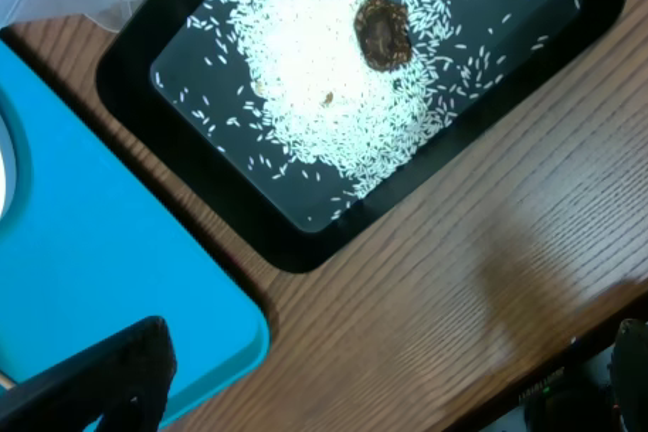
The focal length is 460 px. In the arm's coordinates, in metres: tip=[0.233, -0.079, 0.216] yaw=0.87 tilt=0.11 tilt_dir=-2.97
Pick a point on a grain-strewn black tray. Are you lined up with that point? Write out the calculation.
Grain-strewn black tray: at (288, 217)
Spot straight below the gripper: (421, 110)
Error right in the image ~ -0.097 m
Error up in the image ~ -0.084 m
Image right, in the arm's axes = (cos(yaw), sin(yaw)) = (cos(0.87), sin(0.87)) = (0.645, 0.764)
Image up, in the arm's axes = (-sin(yaw), cos(yaw)) = (-0.764, 0.645)
Move = error right * image right + error up * image up = -0.097 * (0.645, 0.764) + (-0.084) * (-0.764, 0.645) = (0.002, -0.128) m
Goal = tip + move = (0.233, -0.079) + (0.002, -0.128) = (0.235, -0.207) m
Length of the move = sqrt(0.002**2 + (-0.128)**2) = 0.128 m
Lined up (within 0.02 m)? 0.128 >= 0.02, so no
